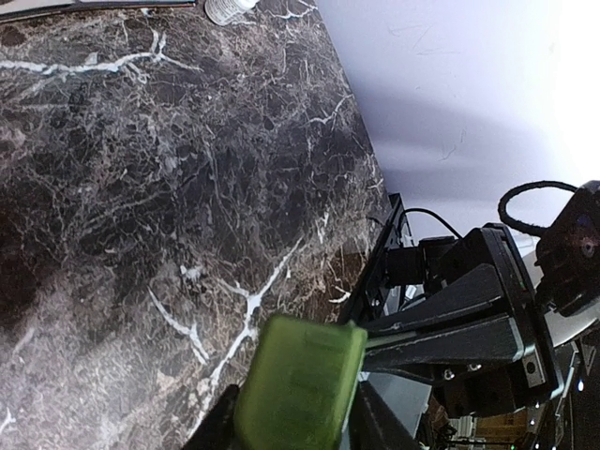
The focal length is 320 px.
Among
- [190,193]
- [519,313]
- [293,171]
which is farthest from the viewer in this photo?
[293,171]

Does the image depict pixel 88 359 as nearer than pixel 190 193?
Yes

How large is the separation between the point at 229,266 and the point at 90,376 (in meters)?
0.136

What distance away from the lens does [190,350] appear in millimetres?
208

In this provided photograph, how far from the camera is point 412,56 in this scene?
51.6 cm

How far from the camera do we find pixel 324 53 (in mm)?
468

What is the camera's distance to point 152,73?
20.8 cm

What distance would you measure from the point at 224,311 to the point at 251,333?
1.41 inches

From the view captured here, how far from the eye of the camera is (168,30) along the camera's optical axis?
22.2cm

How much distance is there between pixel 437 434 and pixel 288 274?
12.415 ft

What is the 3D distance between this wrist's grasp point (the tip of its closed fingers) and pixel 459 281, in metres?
0.091

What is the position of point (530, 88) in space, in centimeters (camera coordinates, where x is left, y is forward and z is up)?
(-43.9, 44.2, 25.4)

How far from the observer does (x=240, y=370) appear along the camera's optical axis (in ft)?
0.798

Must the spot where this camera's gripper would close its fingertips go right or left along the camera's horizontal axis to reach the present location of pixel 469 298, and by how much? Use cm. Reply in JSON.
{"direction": "right", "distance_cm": 7.8}

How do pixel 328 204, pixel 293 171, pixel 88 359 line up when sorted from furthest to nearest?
pixel 328 204
pixel 293 171
pixel 88 359

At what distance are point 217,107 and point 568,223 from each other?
0.261m

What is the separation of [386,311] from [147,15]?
0.512m

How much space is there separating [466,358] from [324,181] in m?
0.309

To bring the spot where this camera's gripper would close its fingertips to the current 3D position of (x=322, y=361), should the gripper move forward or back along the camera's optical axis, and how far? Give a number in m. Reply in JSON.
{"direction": "back", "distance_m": 0.017}

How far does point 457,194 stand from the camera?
620mm

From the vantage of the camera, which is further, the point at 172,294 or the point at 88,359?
the point at 172,294

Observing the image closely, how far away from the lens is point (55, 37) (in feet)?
0.470

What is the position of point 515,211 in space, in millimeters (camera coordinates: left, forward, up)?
(-485, 582, 33)

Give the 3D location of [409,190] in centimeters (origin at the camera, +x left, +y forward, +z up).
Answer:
(-25.3, 66.1, 7.7)

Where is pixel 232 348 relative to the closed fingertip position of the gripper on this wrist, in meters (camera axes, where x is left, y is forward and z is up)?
(0.049, 0.149, -0.043)

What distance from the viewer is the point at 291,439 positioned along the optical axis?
0.066 metres

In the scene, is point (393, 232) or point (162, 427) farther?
point (393, 232)
